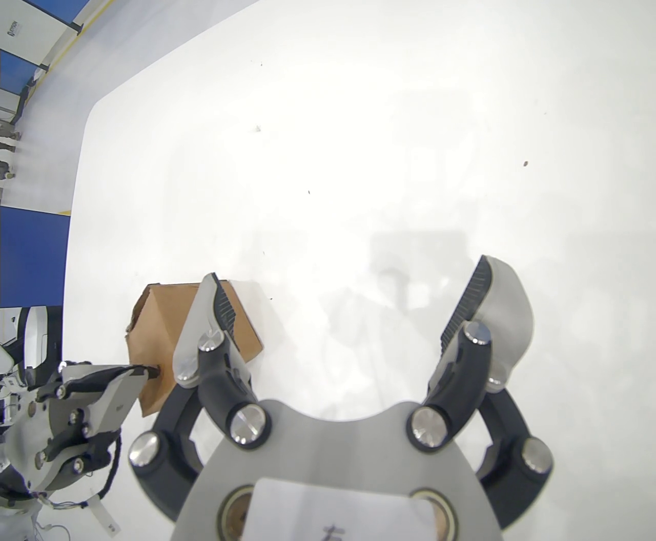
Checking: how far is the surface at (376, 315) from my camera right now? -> 20.1 centimetres
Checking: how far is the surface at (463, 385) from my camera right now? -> 6.9 centimetres
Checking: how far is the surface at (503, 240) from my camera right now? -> 16.9 centimetres
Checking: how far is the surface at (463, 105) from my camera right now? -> 18.4 centimetres
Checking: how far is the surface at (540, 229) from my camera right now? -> 16.1 centimetres
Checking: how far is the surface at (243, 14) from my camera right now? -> 29.0 centimetres
